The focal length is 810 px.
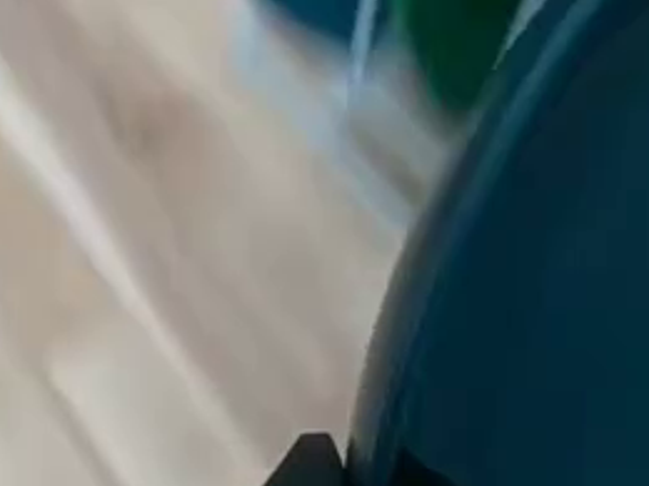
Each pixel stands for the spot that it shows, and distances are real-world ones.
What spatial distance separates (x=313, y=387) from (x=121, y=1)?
8.90 inches

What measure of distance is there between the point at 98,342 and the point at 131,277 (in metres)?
0.03

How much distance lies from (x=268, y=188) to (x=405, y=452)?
283 millimetres

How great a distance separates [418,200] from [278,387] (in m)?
0.11

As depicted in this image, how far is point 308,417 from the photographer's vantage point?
1.057ft

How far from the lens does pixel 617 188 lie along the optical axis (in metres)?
0.13

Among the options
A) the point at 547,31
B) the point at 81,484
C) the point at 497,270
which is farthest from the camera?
the point at 81,484

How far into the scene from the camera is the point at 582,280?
0.13m

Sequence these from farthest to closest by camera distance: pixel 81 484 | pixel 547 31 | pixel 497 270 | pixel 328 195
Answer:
1. pixel 328 195
2. pixel 81 484
3. pixel 497 270
4. pixel 547 31

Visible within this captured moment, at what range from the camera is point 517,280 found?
0.12 metres

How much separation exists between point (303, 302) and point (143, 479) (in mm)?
99

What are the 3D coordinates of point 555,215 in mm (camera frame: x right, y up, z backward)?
(35, 4, -125)

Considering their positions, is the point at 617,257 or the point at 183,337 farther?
the point at 183,337

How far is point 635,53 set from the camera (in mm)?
124

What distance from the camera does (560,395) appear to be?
0.432 ft

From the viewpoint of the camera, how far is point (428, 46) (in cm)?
28.3

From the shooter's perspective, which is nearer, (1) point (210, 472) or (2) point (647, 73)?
(2) point (647, 73)

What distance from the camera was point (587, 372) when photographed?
134 mm

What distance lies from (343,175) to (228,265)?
0.222ft

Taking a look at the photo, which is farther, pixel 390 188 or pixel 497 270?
pixel 390 188

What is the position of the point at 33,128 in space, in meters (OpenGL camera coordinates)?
(-0.139, 0.054, -0.381)

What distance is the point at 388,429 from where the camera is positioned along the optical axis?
0.09 meters

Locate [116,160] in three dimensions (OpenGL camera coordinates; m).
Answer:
(-0.098, 0.038, -0.374)
